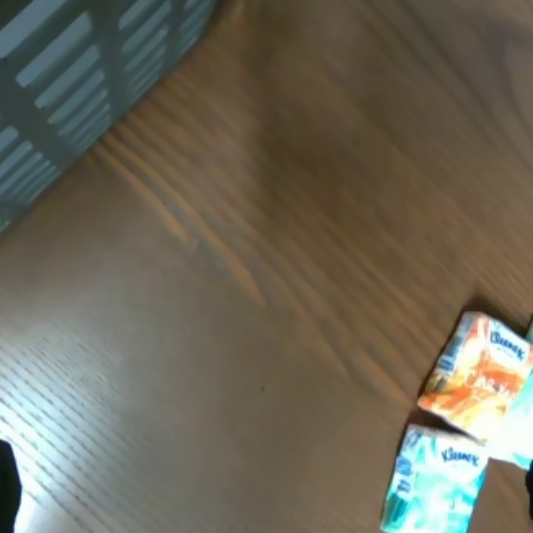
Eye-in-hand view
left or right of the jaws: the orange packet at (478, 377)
right
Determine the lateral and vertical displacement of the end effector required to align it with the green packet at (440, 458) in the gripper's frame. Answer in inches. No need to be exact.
4 in to the right and 7 in down
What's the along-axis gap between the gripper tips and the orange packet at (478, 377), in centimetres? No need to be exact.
21 cm
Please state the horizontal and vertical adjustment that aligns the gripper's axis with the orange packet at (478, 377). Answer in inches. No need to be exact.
5 in to the right and 5 in down
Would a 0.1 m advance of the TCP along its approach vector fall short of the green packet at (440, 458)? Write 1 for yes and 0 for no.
1
